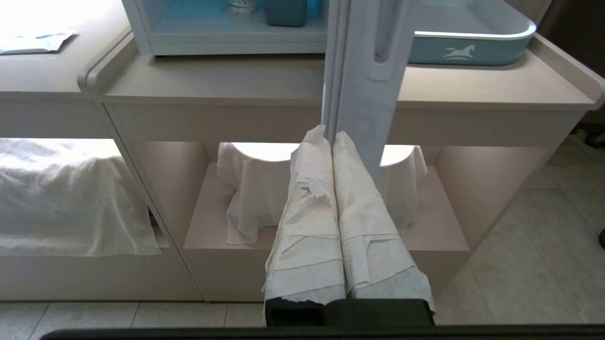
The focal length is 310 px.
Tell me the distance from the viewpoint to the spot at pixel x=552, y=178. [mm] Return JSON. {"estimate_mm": 1598}
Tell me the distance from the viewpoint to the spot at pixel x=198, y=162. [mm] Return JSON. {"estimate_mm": 983}
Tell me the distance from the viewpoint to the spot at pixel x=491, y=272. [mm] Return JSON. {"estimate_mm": 1262}
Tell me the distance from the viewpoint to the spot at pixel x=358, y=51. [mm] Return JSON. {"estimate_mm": 190}
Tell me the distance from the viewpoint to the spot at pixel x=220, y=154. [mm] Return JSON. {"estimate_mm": 864}
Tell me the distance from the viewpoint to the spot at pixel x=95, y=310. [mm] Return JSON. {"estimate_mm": 1123}
